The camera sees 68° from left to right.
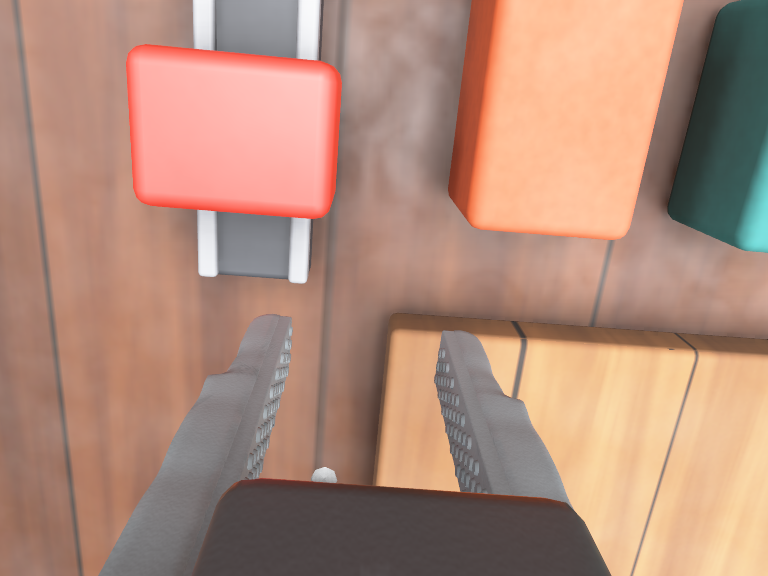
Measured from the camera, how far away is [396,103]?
243mm

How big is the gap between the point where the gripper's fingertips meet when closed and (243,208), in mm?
62

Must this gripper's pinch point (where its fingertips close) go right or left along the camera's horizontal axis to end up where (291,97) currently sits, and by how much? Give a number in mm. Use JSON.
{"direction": "left", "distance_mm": 23}

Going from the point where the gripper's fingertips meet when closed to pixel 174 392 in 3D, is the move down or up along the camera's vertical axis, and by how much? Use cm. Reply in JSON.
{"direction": "down", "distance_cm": 3.5}

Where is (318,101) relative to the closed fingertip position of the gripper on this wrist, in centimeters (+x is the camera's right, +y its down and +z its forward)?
(-1.4, -7.5, 0.7)

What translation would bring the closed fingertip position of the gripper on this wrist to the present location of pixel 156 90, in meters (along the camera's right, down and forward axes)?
(-0.063, -0.078, 0.005)

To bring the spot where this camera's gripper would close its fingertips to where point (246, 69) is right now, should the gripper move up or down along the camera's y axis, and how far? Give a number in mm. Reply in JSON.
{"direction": "up", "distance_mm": 84}

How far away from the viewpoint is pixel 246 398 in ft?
0.39

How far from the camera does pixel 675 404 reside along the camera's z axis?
0.27 meters

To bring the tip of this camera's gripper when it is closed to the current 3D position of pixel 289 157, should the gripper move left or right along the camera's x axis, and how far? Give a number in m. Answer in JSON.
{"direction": "left", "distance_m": 0.024}

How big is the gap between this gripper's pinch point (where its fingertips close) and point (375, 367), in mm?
119

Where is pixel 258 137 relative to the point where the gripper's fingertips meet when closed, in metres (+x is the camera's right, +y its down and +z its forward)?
(-0.034, -0.065, 0.010)

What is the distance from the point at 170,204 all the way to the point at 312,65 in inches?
2.52

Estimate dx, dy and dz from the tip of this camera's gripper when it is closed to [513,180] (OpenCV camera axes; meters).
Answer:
(0.050, -0.055, 0.027)

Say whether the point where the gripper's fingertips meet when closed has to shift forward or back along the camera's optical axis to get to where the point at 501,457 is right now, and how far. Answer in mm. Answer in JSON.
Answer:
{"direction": "back", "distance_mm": 59}

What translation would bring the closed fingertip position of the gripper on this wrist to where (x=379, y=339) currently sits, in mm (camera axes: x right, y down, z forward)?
(3, 7, 112)

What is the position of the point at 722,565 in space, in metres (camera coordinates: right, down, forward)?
(0.179, 0.147, 0.301)

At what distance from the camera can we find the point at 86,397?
0.29 metres

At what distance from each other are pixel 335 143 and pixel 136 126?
62mm

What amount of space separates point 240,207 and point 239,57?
0.150ft
